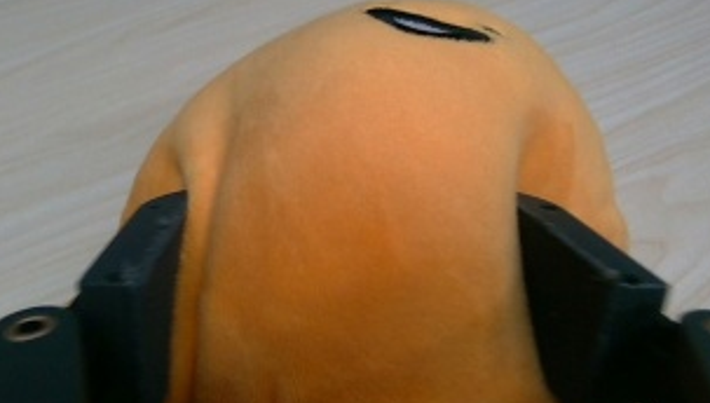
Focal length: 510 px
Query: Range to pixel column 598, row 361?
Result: Approximately 7.3 centimetres.
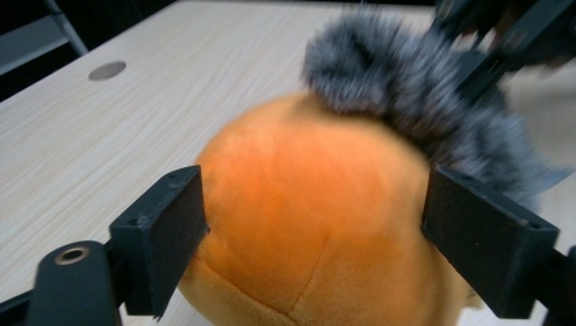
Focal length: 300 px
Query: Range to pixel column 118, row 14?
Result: Approximately 167.5 centimetres.
